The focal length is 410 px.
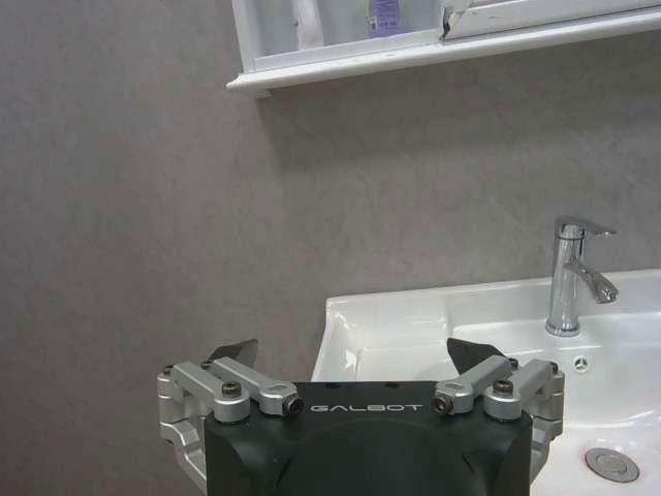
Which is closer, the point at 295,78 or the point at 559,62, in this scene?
the point at 295,78

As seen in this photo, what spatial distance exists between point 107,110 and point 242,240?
324 millimetres

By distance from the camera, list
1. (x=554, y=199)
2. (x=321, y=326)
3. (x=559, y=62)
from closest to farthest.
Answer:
(x=559, y=62) → (x=554, y=199) → (x=321, y=326)

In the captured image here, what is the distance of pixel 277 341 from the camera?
806mm

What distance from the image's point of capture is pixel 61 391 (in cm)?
89.8

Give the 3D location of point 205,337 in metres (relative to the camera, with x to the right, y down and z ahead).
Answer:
(-0.256, 0.168, 0.820)

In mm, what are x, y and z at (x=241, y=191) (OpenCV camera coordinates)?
(-161, -111, 724)

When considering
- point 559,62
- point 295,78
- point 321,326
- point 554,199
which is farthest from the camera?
point 321,326

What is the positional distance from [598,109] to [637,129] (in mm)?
71

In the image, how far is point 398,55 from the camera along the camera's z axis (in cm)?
52.6

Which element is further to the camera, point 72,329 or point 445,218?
point 72,329

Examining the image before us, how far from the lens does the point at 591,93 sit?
24.42 inches

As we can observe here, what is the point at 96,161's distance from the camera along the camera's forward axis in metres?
0.73

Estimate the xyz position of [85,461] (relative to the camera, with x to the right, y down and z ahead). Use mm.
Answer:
(-583, 490, 954)

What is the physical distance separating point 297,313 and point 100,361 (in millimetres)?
451

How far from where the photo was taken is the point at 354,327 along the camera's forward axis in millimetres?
720

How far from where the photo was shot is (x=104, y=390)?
0.89m

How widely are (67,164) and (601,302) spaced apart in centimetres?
89.6

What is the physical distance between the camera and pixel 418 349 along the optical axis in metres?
0.67

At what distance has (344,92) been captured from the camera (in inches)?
25.85

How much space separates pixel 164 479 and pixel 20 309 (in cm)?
50.0

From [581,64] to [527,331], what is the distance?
16.79 inches
